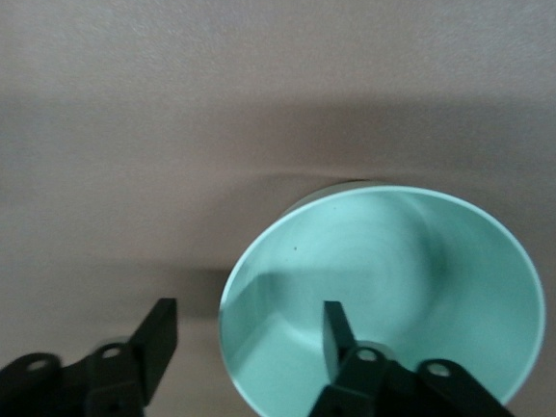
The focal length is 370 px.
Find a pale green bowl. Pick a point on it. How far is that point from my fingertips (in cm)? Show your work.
Where the fingertips would meet: at (249, 331), depth ≈ 16.4 cm
Pale green bowl: at (431, 279), depth ≈ 18.0 cm
Forward = object depth − fingertip depth = 18.0 − 16.4 = 1.6 cm
Right of the fingertips ≈ 8.7 cm
Down from the fingertips ≈ -1.9 cm
Distance = √(forward² + right² + down²) = √(1.6² + 8.7² + (-1.9)²) = 9.0 cm
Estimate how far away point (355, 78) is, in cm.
15.6
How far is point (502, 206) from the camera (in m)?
0.171
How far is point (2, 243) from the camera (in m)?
0.182
